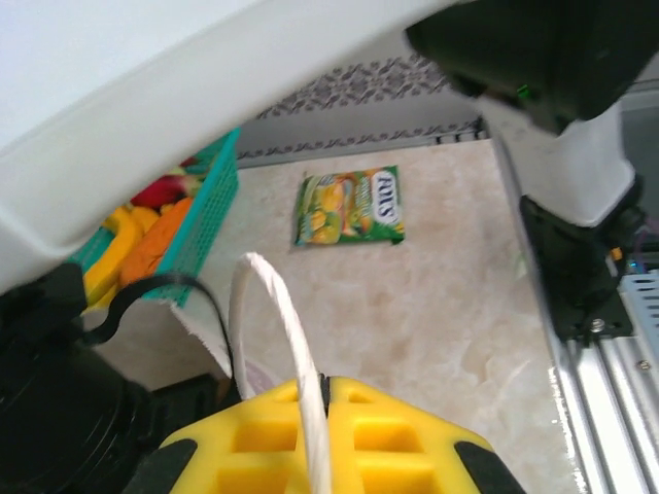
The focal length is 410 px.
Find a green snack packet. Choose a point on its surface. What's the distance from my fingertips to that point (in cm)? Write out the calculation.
Where the fingertips would meet: pixel (326, 398), depth ≈ 9.4 cm
Green snack packet: pixel (353, 206), depth ≈ 55.7 cm
Forward = object depth - fingertip depth = 55.7 - 9.4 = 46.3 cm
Right of the fingertips ≈ 4.2 cm
Down from the fingertips ≈ -9.5 cm
Straight-line distance = √(forward² + right² + down²) = √(46.3² + 4.2² + (-9.5)²) = 47.5 cm
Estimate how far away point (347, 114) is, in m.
0.70
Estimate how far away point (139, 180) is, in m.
0.09
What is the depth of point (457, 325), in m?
0.45
